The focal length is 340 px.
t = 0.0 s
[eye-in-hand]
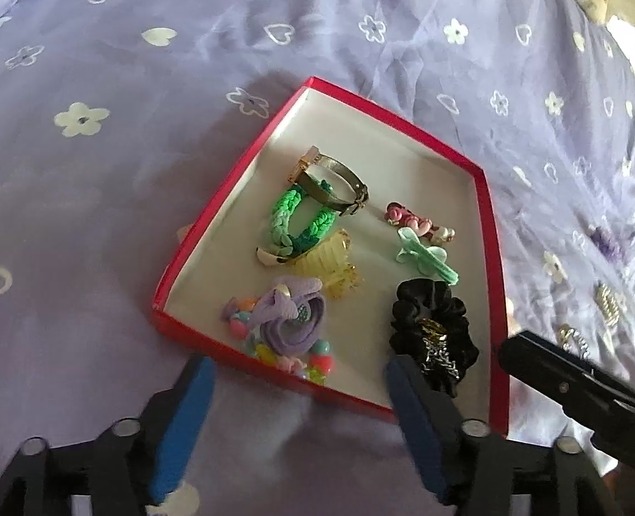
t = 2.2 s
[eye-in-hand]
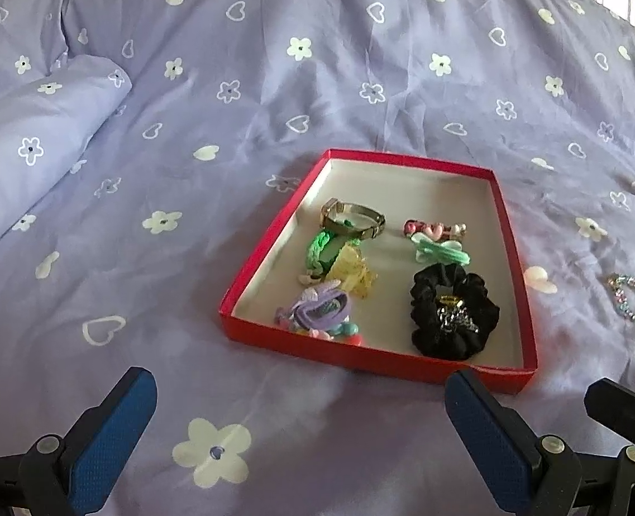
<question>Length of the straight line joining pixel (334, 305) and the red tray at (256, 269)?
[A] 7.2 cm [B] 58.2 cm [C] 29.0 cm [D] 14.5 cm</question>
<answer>A</answer>
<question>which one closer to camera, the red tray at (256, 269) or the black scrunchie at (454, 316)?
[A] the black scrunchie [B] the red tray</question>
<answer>A</answer>
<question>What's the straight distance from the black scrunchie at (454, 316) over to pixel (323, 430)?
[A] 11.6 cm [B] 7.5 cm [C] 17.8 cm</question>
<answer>A</answer>
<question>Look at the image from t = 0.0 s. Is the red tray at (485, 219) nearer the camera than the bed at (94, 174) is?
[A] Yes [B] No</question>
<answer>B</answer>
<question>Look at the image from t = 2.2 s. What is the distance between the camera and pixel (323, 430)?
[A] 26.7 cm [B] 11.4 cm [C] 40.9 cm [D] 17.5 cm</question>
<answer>D</answer>
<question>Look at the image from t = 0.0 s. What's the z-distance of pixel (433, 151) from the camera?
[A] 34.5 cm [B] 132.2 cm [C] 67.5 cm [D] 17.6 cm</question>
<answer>A</answer>
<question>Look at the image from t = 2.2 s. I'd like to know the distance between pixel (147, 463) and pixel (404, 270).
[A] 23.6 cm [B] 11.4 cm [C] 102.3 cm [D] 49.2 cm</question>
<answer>A</answer>
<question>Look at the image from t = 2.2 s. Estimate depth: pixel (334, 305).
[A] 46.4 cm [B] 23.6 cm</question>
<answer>B</answer>
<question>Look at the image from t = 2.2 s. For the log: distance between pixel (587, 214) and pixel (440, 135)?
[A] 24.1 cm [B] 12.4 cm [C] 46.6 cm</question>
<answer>A</answer>
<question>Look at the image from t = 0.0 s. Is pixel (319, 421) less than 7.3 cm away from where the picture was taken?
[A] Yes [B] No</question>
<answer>B</answer>
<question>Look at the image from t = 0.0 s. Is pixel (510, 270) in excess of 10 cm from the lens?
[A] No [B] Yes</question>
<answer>B</answer>
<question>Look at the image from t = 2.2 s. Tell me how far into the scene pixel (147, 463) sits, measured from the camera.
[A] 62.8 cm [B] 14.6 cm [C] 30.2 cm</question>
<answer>B</answer>
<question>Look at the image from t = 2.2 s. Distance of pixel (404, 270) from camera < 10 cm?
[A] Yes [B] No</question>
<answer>B</answer>
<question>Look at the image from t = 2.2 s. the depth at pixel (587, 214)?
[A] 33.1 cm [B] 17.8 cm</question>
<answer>A</answer>
